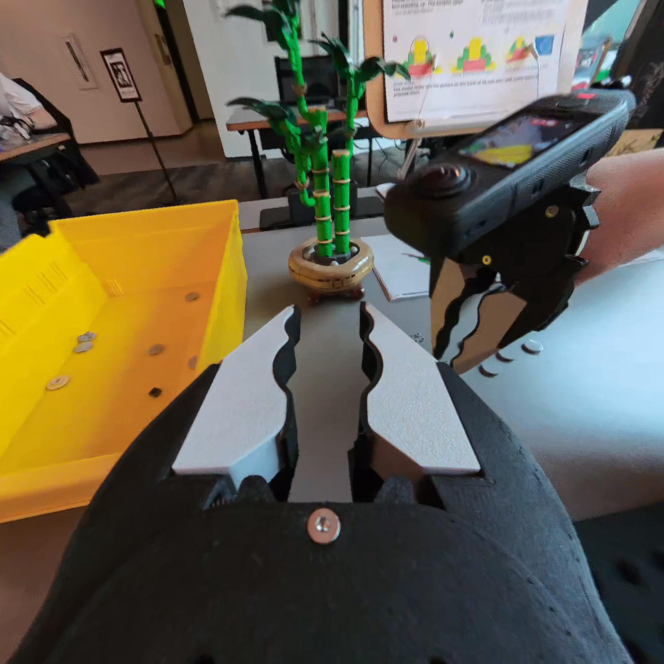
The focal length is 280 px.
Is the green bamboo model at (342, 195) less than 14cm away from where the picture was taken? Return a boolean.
False
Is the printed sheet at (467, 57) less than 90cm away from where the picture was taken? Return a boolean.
True
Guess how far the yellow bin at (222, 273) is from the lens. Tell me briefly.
It's 21.9cm away.
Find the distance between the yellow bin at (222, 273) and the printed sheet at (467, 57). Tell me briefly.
My estimate is 51.6cm.
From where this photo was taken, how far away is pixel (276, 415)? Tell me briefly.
Roughly 7.6cm.
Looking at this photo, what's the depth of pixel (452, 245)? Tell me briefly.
The depth is 11.9cm.
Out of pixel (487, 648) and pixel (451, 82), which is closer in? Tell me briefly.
Pixel (487, 648) is the nearer one.
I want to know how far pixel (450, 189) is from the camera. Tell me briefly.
Its depth is about 11.3cm.
